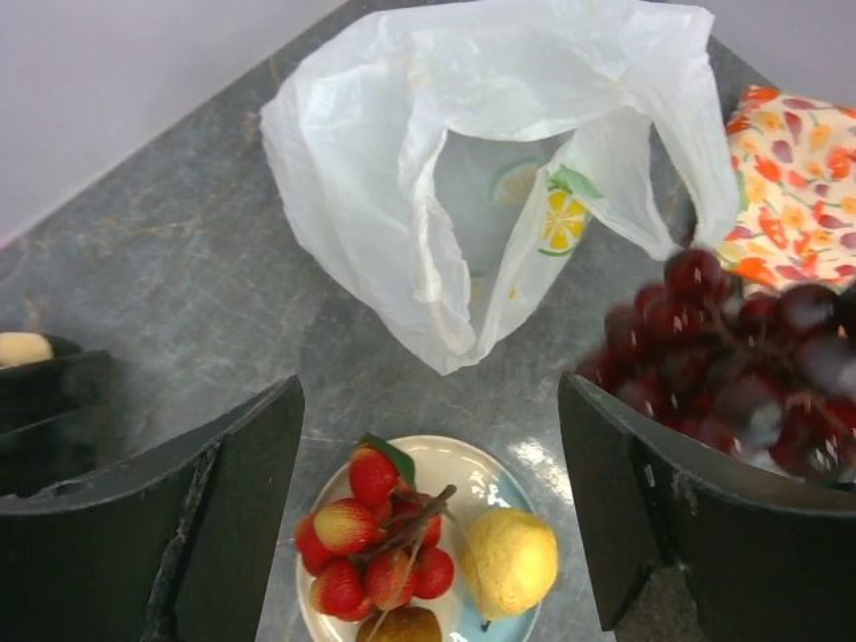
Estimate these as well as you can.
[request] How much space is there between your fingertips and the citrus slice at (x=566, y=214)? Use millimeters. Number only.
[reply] 349
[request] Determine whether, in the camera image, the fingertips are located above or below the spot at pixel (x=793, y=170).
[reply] Below
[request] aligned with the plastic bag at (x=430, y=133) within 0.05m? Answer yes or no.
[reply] No
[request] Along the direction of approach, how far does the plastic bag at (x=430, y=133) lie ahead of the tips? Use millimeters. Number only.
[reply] 240
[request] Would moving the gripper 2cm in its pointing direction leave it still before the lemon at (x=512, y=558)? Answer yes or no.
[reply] Yes
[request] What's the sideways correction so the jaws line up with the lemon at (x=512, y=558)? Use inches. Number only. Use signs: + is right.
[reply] 2.3
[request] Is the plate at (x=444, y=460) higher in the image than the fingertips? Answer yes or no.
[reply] No
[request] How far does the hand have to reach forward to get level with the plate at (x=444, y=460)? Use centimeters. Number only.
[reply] 12.2
